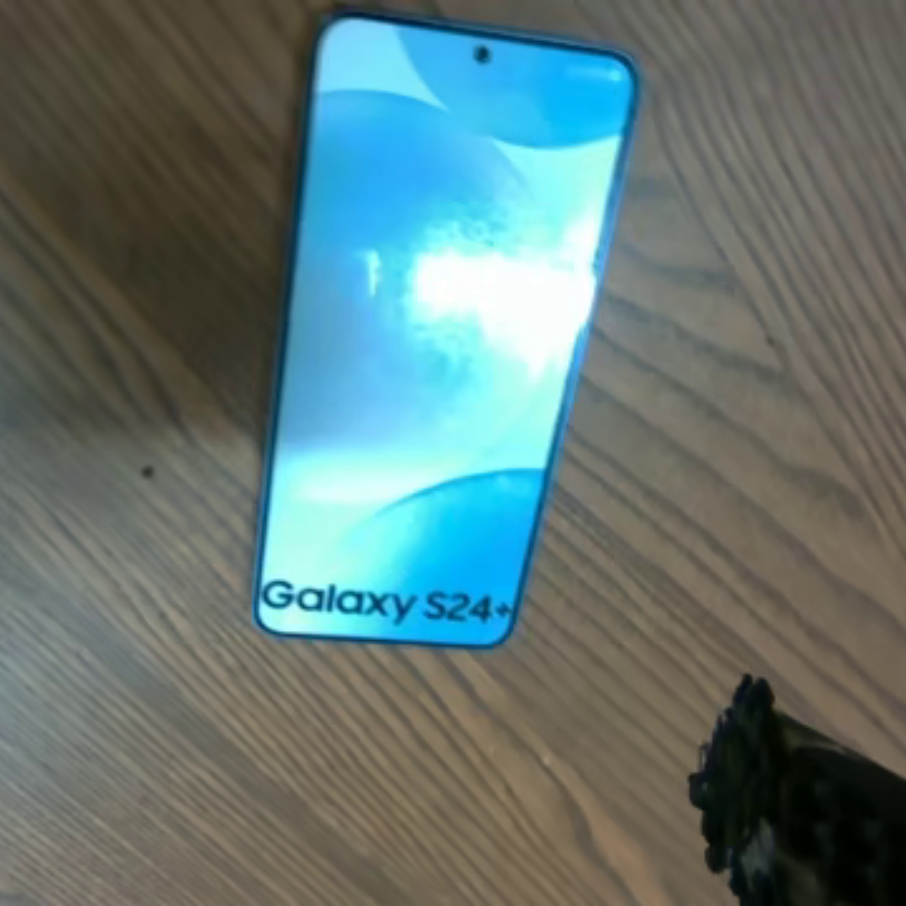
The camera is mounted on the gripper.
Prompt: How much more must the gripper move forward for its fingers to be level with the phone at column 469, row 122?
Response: 12.6 centimeters.

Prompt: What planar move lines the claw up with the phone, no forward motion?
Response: That's 3.1 centimeters right and 5.9 centimeters up.

